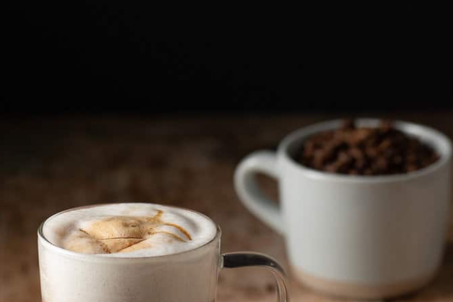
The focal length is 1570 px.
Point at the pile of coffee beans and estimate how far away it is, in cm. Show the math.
Location: (365, 150)
Edge pixels: (301, 150), (437, 154)
Apparent size = sqrt((437 - 301)^2 + (154 - 150)^2) = 136 px
True size: about 8.1 cm
Distance from the camera = focal length * true size / apparent size = 1570 * 8.1 / 136 = 93.5 cm
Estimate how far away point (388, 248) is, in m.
0.920
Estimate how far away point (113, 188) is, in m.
1.148
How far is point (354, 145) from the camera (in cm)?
93.7
